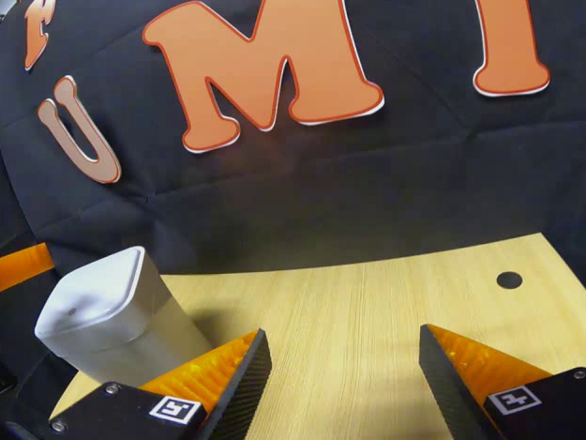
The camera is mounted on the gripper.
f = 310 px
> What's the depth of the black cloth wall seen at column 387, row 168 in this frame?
I'd say 48 cm.
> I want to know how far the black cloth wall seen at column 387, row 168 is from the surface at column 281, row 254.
I'd say 33 cm.
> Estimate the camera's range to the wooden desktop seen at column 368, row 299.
Looks like 57 cm.
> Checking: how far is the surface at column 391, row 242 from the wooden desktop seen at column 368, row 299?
Around 14 cm.
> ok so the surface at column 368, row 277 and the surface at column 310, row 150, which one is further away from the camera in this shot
The surface at column 368, row 277, I'd say.
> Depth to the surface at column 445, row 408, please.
It's roughly 9 cm from the lens.
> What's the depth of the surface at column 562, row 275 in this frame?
40 cm.
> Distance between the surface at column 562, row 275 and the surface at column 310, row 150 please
Straight line: 56 cm.
